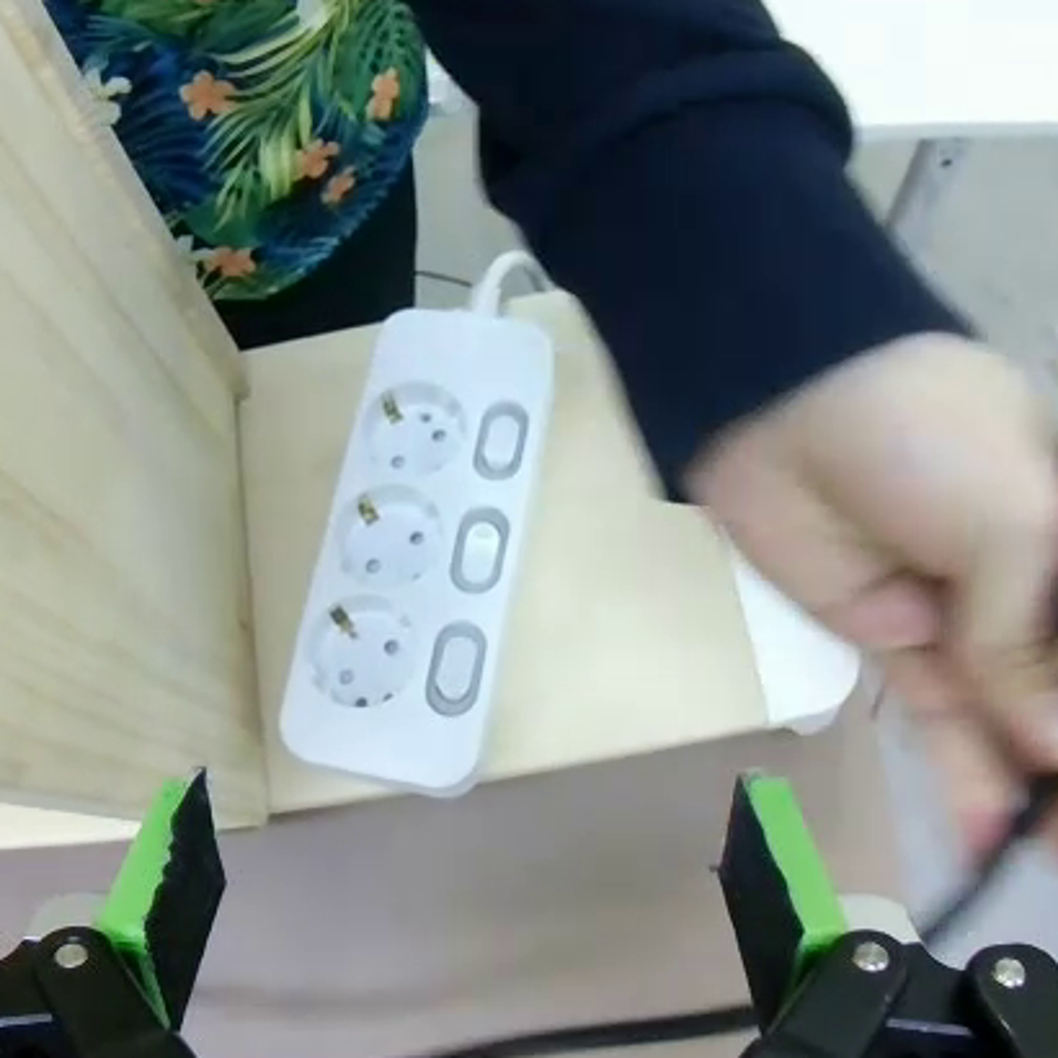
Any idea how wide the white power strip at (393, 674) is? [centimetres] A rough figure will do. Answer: Roughly 7 cm.
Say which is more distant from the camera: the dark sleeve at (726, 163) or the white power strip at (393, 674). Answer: The farther one is the white power strip.
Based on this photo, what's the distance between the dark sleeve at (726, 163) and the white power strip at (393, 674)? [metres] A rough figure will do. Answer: Around 0.19 m, point to point.
